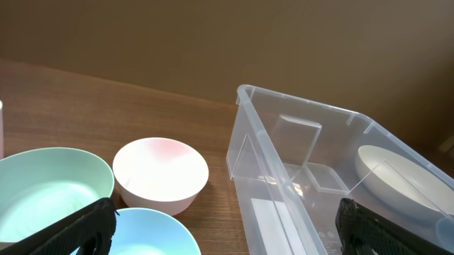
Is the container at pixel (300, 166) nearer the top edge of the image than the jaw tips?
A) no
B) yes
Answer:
B
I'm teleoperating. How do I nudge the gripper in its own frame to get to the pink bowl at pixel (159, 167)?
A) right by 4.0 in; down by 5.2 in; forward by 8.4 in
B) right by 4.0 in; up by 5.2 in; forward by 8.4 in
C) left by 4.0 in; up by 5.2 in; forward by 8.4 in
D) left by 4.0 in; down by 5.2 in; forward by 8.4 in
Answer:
D
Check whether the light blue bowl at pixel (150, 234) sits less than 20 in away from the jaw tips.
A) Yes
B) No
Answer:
A
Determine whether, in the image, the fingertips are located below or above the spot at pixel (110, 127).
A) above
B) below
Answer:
B
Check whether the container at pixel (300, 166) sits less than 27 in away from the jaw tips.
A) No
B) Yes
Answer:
B
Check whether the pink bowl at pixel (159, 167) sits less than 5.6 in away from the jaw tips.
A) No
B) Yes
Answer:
A
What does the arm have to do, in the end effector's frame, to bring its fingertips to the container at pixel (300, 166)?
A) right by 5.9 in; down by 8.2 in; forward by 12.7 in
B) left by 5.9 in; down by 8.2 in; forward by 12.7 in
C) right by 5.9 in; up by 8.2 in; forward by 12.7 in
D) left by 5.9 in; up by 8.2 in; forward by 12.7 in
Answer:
A
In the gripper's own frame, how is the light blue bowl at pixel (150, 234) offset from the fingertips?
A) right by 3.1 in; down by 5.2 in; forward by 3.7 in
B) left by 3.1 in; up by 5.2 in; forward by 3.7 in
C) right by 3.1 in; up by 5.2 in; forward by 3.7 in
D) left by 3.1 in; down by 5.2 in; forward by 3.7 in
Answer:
D
